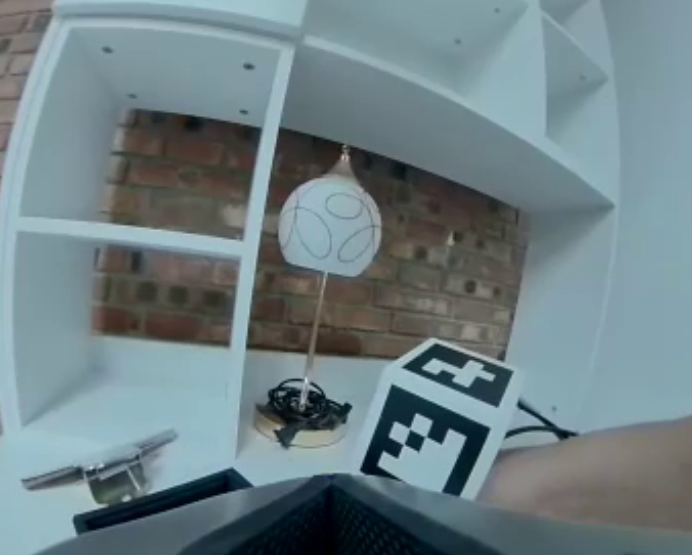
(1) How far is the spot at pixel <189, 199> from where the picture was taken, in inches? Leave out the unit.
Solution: 22.0
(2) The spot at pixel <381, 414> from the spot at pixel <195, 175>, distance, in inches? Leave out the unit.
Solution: 23.1
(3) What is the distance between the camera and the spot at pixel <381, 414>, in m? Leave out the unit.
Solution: 0.141
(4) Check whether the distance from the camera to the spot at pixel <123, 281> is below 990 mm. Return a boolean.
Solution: True
